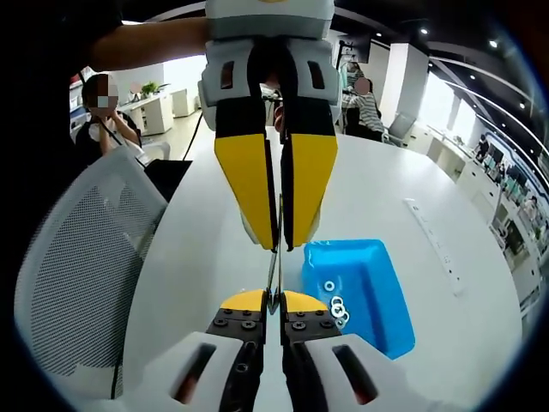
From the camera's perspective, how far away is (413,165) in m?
0.61

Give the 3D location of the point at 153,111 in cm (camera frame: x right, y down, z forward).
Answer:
(-214.5, -172.7, 227.8)

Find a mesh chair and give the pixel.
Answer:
[81, 267]

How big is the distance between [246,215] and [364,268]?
9.84 inches

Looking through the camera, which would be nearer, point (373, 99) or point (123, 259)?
point (123, 259)

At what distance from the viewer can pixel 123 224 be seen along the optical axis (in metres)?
0.23

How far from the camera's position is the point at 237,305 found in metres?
0.09

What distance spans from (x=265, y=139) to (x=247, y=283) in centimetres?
20.7

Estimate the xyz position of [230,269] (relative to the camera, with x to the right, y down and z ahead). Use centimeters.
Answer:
(-6.4, 8.5, 24.1)

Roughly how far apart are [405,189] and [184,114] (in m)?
4.21

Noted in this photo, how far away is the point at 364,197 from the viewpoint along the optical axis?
394 mm

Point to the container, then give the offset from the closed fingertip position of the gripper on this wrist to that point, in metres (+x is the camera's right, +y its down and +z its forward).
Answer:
(377,321), offset (0.137, 0.092, 0.061)

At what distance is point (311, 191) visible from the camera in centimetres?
7.2

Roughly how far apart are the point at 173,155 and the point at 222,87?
2.33 m

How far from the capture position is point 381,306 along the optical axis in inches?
7.73

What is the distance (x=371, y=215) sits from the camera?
0.35m

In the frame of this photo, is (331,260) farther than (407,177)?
No

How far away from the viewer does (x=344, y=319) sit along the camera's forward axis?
0.19 meters

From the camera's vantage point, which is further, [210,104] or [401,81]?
[401,81]
